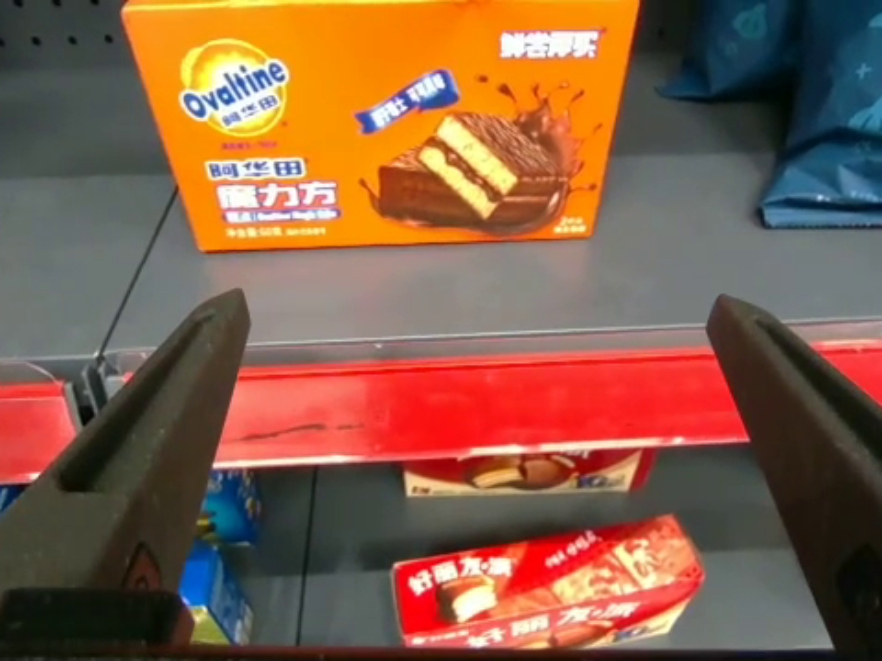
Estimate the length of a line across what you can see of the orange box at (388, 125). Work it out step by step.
True size ~ 17.0 cm
Endpoints: (158, 125), (612, 125)
Size in the image = 612 - 158 = 454 px
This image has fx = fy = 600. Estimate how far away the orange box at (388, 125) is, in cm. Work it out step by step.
Depth = focal length * true size / size in the image = 600 * 17.0 / 454 = 22.5 cm
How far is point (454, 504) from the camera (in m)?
0.62
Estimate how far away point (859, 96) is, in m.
0.25
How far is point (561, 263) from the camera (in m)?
0.25
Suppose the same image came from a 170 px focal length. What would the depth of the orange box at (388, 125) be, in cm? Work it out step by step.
Depth = focal length * true size / size in the image = 170 * 17.0 / 454 = 6.4 cm
